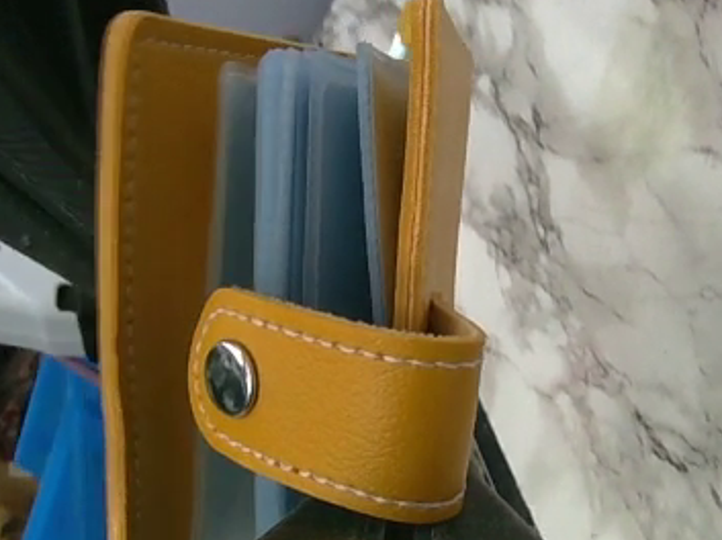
- Measure the width of the strap at pixel (356,422) from the image. Measure in m. A rough figure will do. Answer in JSON.
- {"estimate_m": 0.02}
- Work out how long the strap at pixel (356,422) is. Measure in m. A rough figure will do. Answer in JSON.
- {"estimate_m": 0.04}
- From the camera, how far is the strap at pixel (356,422) in m? A rough figure will do. Answer in JSON.
- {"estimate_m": 0.09}
